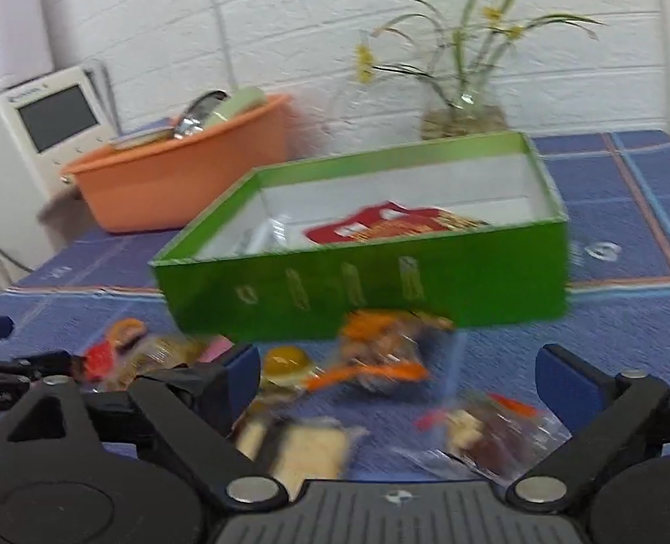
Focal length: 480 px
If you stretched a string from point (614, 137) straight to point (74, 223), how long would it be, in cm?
roughly 90.5 centimetres
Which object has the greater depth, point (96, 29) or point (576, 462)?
point (96, 29)
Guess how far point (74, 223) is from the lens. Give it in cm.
roughly 82.5 centimetres
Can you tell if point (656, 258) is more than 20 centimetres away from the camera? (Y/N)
Y
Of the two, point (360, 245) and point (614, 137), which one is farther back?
point (614, 137)
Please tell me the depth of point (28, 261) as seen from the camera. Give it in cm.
roughly 83.1 centimetres
